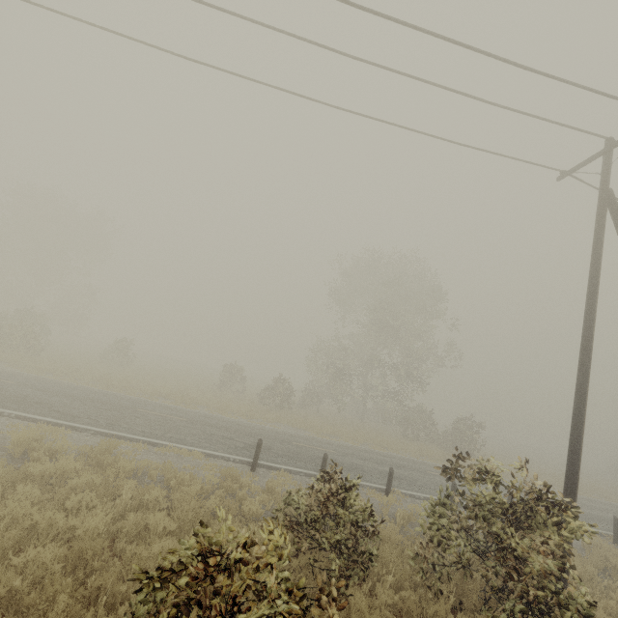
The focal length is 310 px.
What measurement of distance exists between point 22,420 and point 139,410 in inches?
173

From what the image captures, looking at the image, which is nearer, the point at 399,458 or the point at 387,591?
the point at 387,591

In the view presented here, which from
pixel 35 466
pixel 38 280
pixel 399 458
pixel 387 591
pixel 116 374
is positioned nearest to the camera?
pixel 387 591

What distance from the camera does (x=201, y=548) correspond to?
2.84 meters

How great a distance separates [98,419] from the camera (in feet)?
37.6

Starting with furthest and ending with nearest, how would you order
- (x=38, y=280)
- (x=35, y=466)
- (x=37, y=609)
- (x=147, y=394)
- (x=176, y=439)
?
1. (x=38, y=280)
2. (x=147, y=394)
3. (x=176, y=439)
4. (x=35, y=466)
5. (x=37, y=609)

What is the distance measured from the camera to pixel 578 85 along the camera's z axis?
23.8 feet

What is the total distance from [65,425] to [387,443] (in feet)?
62.4

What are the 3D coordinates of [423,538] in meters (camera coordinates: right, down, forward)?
(3.27, 6.56, 8.84)

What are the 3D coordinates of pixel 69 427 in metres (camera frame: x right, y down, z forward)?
(-7.97, 3.93, 10.27)

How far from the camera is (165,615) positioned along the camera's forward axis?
241 centimetres

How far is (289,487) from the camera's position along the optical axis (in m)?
10.1

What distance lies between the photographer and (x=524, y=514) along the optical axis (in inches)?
227

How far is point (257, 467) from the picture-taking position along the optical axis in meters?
11.1

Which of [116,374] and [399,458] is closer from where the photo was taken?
[399,458]

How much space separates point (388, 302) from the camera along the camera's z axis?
2817cm

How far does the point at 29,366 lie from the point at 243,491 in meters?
18.1

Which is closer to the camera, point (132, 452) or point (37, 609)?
point (37, 609)

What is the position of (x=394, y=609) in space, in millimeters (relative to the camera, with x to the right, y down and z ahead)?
(1577, 5552, 5703)

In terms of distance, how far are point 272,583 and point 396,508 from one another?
381 inches
